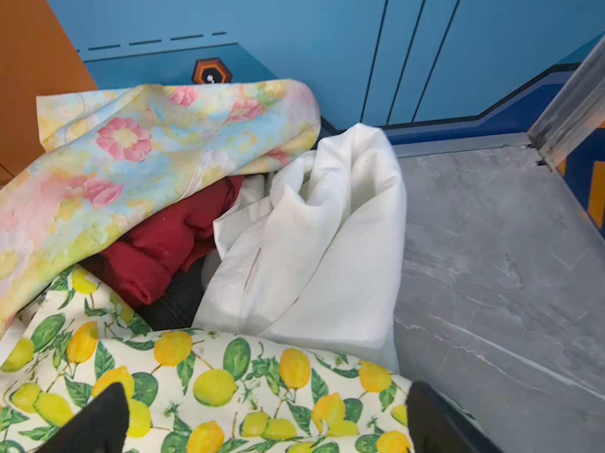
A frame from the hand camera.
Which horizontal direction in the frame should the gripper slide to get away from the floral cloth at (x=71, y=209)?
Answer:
right
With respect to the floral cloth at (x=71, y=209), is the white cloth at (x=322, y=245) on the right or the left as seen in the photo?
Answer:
right
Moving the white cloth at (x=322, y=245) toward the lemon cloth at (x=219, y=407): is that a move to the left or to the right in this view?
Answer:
left
